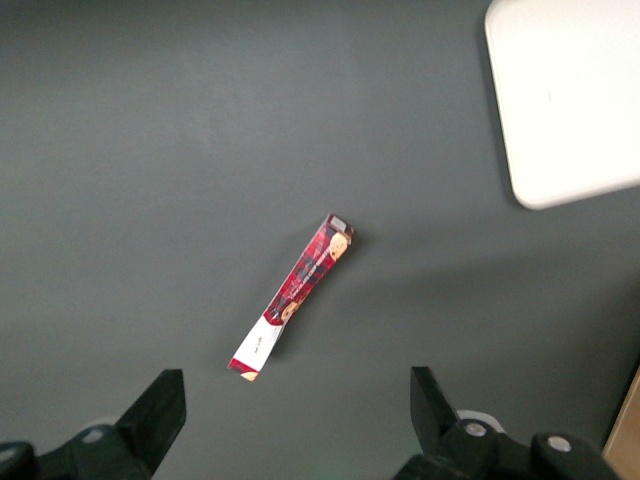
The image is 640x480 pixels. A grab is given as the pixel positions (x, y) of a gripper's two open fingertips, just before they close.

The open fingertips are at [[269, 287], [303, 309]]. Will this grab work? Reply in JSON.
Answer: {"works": true}

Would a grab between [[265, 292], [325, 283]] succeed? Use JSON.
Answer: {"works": true}

